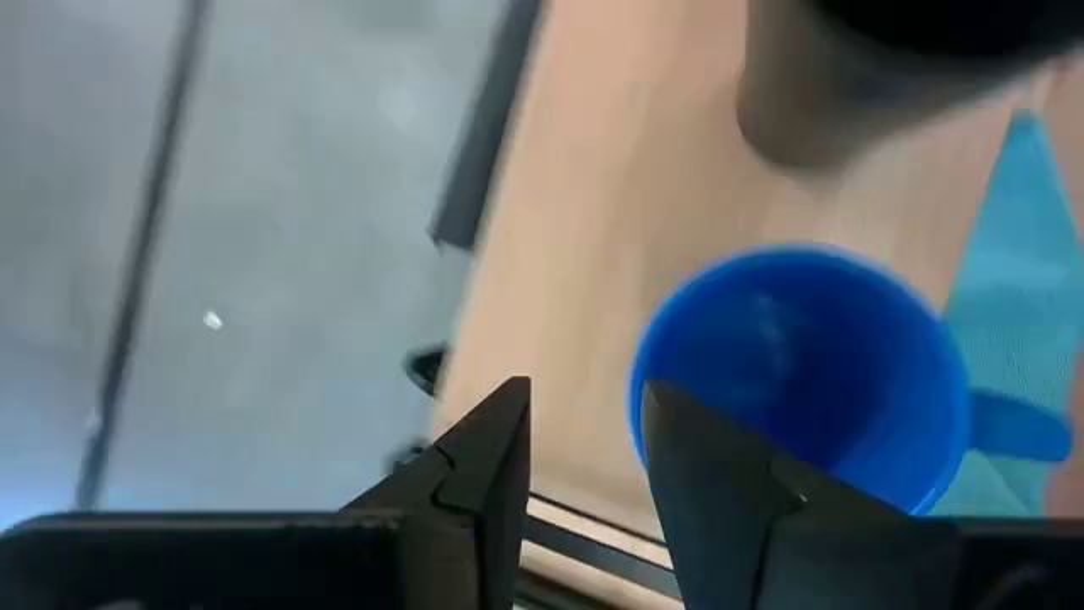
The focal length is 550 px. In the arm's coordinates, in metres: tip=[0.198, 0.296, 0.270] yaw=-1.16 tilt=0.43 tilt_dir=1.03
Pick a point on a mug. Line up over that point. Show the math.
Mug: at (796, 373)
Going straight down, the gripper lands at: (650, 350)
Gap right in the image ≈ 0.061 m
Gap up in the image ≈ -0.009 m
Image right, in the arm's axes = (cos(yaw), sin(yaw)) = (cos(-1.16), sin(-1.16)) = (0.399, -0.917)
Image up, in the arm's axes = (-sin(yaw), cos(yaw)) = (0.917, 0.399)
Move = gap right · image right + gap up · image up = 0.061 · (0.399, -0.917) + (-0.009) · (0.917, 0.399) = (0.016, -0.060) m
New position = tip + move = (0.198, 0.296) + (0.016, -0.060) = (0.214, 0.236) m
Distance to move = √(0.016² + (-0.060)²) = 0.062 m
Already lined up (within 0.02 m)? 0.062 ≥ 0.02, so no
